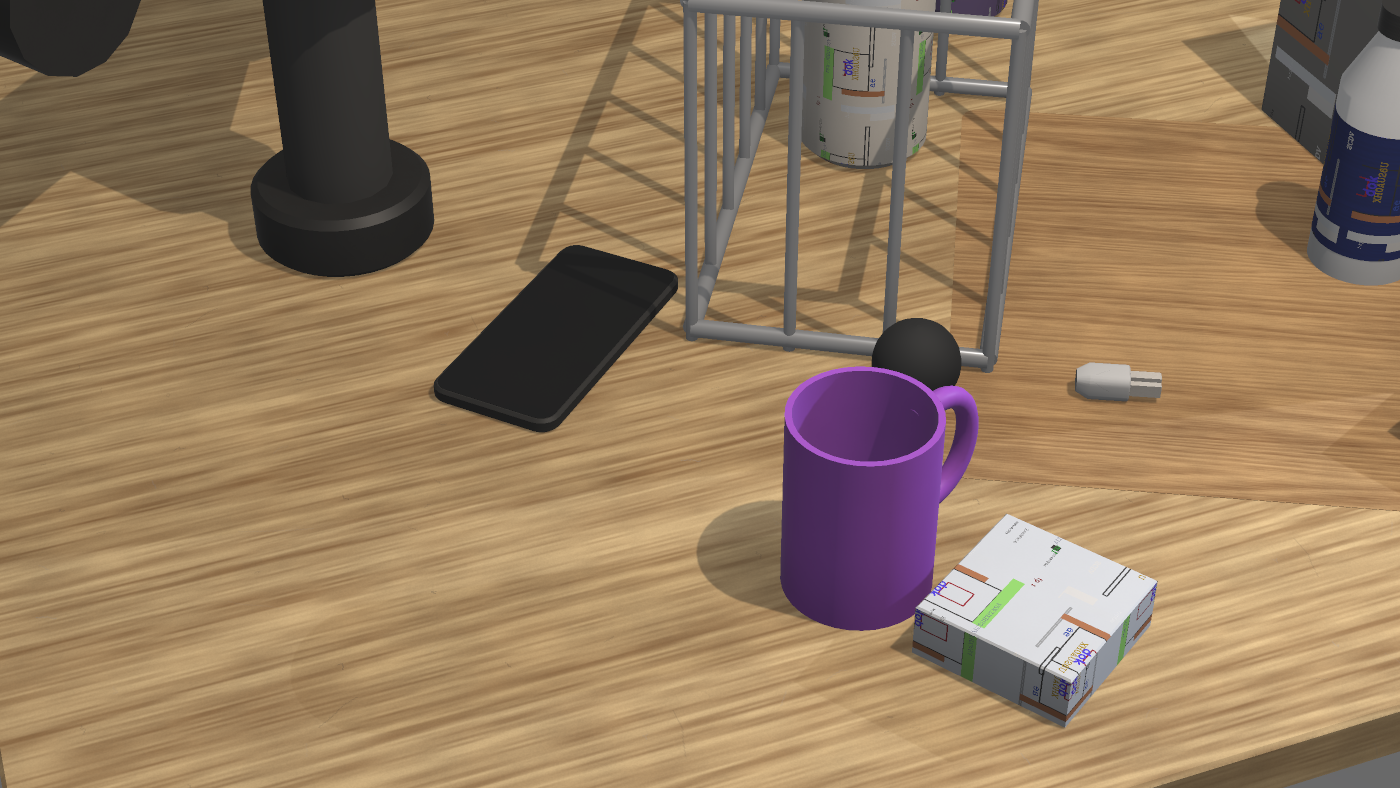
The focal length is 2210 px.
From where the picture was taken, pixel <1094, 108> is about one hundred twenty-eight centimetres away.
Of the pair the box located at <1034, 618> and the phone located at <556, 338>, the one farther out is the phone.
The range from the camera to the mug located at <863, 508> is ninety centimetres.
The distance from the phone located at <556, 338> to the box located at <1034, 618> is thirty centimetres.
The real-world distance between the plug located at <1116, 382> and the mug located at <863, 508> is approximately twenty-one centimetres.
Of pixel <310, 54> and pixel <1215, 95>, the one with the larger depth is pixel <1215, 95>.
